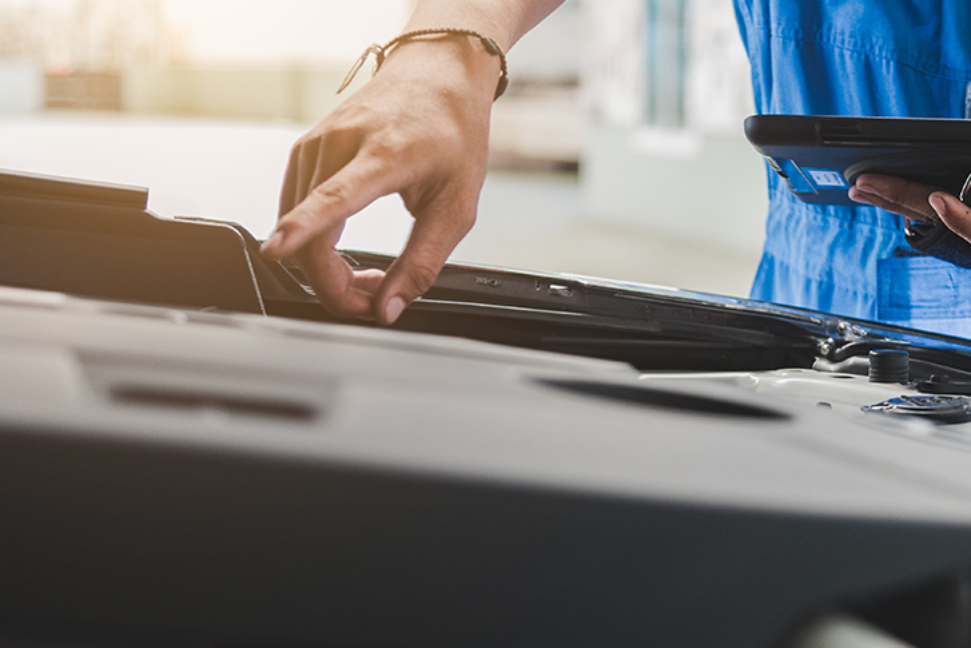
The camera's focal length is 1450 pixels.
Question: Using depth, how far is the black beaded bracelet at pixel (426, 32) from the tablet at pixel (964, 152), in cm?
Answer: 29 cm

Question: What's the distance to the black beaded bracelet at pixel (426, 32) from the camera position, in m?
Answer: 0.78 m

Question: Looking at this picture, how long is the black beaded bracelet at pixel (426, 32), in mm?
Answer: 81 mm

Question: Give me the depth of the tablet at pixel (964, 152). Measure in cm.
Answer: 74 cm

